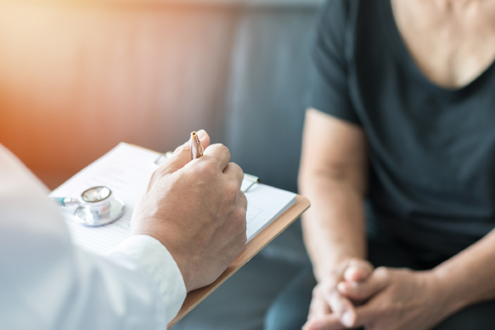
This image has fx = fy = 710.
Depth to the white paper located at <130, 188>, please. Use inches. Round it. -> ~31 inches.
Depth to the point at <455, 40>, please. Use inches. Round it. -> ~39 inches.
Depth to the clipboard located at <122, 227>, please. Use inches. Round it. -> ~29 inches.
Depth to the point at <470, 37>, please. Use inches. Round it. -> ~38 inches.
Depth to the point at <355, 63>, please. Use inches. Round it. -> ~40 inches.
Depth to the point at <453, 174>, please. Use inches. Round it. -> ~39 inches.
